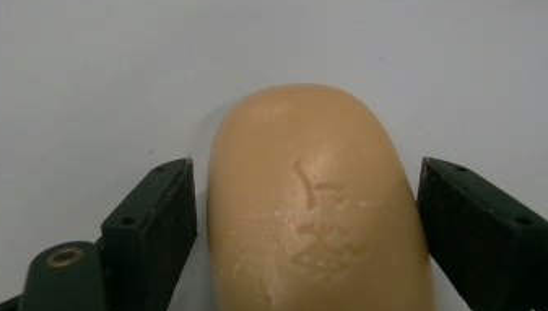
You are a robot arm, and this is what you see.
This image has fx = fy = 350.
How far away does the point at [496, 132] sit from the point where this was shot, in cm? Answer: About 12.8 cm.
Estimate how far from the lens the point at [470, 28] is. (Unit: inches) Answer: It's about 5.8 in away.
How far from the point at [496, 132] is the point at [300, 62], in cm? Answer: Estimated: 7.6 cm.
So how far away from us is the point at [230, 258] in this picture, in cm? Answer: Somewhere near 8.5 cm.
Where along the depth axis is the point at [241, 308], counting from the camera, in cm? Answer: I'd say 8.1 cm.
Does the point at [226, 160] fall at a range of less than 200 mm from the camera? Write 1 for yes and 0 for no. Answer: 1
